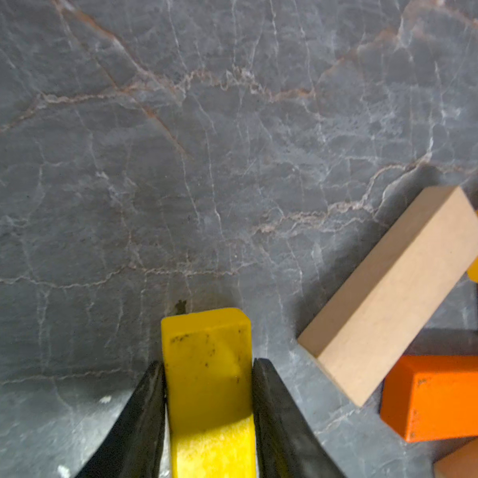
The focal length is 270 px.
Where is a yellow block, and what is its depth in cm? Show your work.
Position in the image: (207, 339)
Edge pixels: (167, 396), (251, 392)
Size in the image = √((251 - 167)² + (396 - 392)²) = 84 px
True size ≈ 2.6 cm
Depth = focal length · true size / size in the image = 270 · 2.6 / 84 = 8.4 cm
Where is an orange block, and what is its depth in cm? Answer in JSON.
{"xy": [448, 397], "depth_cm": 11.5}
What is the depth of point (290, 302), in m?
0.109
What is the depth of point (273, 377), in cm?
8.2
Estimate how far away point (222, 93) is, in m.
0.097
